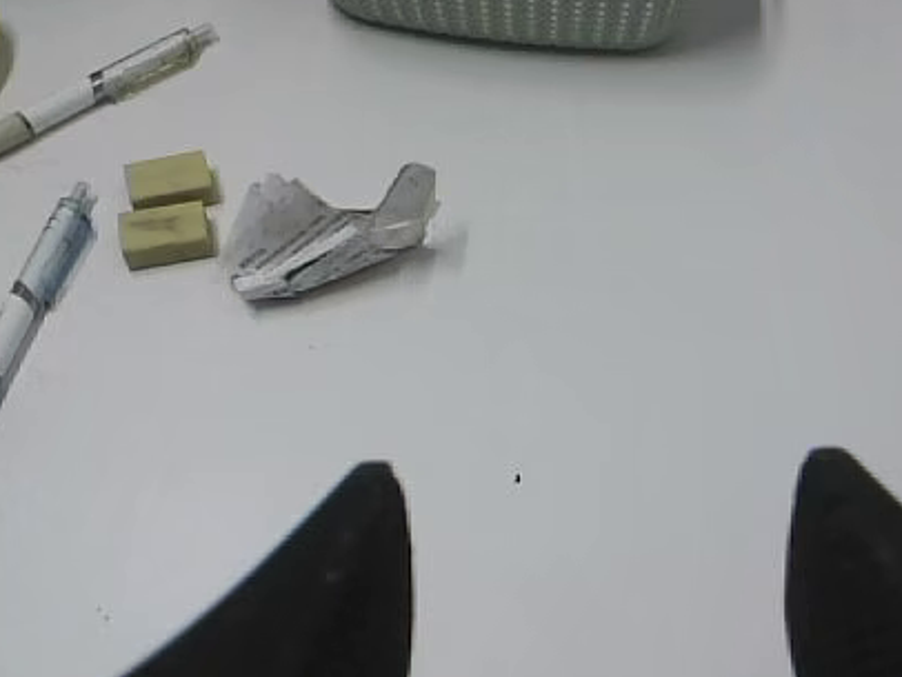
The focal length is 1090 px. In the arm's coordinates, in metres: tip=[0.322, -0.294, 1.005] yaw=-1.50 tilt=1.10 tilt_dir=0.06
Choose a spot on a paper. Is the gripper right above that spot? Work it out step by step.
Paper: pixel (325, 234)
Going straight down, the gripper lands: below the picture
Gap right in the picture ≈ -0.093 m
Gap up in the picture ≈ 0.224 m
Picture right, in the arm's axes = (cos(yaw), sin(yaw)) = (cos(-1.50), sin(-1.50)) = (0.071, -0.997)
Picture up, in the arm's axes = (-sin(yaw), cos(yaw)) = (0.997, 0.071)
Move = gap right · picture right + gap up · picture up = -0.093 · (0.071, -0.997) + 0.224 · (0.997, 0.071) = (0.217, 0.109) m
Goal = tip + move = (0.322, -0.294) + (0.217, 0.109) = (0.539, -0.185) m
Length of the move = √(0.217² + 0.109²) = 0.243 m
Lined up (within 0.02 m)? 0.243 ≥ 0.02, so no
